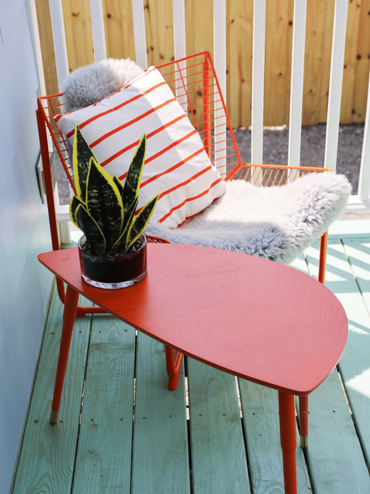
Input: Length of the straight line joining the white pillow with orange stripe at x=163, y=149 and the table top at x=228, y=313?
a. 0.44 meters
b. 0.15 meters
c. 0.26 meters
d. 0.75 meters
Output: d
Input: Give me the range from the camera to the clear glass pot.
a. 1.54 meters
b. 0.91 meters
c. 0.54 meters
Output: a
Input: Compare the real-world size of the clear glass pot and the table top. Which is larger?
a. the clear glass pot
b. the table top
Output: b
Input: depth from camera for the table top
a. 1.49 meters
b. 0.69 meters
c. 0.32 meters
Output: a
